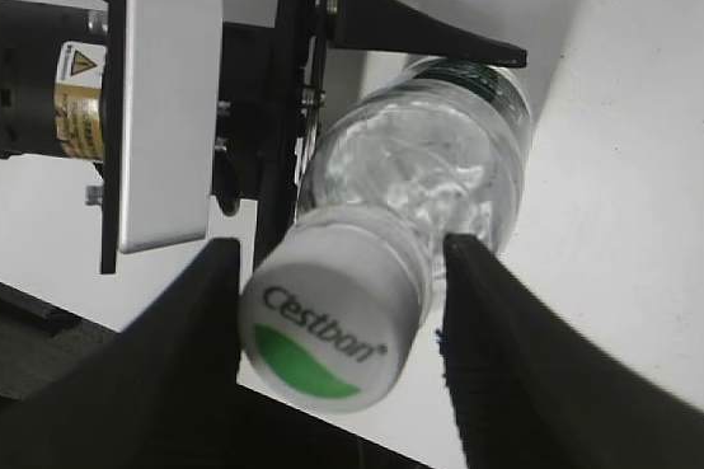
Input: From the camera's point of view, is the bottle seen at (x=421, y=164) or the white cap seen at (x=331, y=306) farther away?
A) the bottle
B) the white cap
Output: A)
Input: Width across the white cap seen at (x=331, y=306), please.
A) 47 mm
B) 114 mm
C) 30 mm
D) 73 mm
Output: C)
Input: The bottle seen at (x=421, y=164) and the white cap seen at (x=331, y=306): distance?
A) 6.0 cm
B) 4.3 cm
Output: A)
